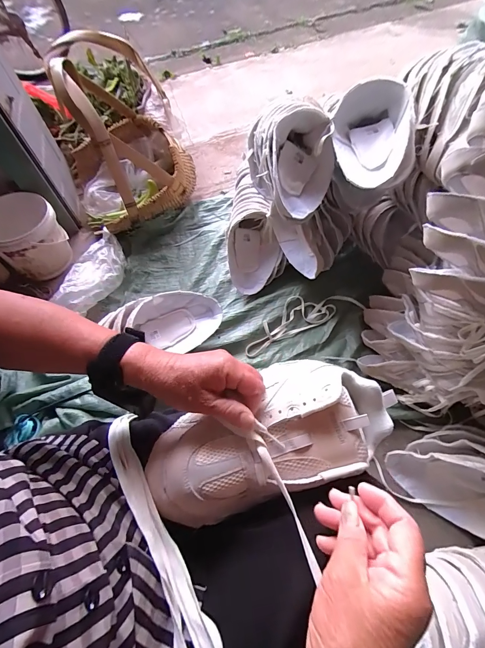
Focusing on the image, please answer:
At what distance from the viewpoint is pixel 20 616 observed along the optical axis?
0.160 meters

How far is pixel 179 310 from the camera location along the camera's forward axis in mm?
781

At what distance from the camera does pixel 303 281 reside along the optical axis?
0.893 m

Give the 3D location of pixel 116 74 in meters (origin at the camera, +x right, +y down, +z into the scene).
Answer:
(-0.436, -0.858, 1.069)

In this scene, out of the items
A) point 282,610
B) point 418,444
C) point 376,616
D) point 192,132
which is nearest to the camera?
point 376,616

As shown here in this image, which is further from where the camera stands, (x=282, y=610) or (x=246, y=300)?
(x=246, y=300)

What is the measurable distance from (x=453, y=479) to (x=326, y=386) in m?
0.532

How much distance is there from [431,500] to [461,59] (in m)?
0.841

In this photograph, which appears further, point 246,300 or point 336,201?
point 246,300

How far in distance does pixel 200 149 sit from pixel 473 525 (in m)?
1.423

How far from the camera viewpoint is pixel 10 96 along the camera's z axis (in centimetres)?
78.9

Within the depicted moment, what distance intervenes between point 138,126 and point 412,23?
6.836 ft

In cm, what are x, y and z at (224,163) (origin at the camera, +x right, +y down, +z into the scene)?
(-7.3, -63.2, 122.2)

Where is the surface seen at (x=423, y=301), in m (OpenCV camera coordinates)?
(0.351, -0.044, 0.600)

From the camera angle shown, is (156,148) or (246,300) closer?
(246,300)

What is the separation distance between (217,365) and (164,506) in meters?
0.156

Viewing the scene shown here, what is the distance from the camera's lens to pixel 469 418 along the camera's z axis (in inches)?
26.20

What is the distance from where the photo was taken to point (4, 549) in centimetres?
17.9

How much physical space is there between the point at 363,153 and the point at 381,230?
0.896ft

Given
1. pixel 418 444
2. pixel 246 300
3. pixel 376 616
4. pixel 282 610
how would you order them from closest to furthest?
pixel 376 616 < pixel 282 610 < pixel 418 444 < pixel 246 300

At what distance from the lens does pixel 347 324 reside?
0.838 m

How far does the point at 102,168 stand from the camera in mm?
1045

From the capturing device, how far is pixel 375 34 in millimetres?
1869
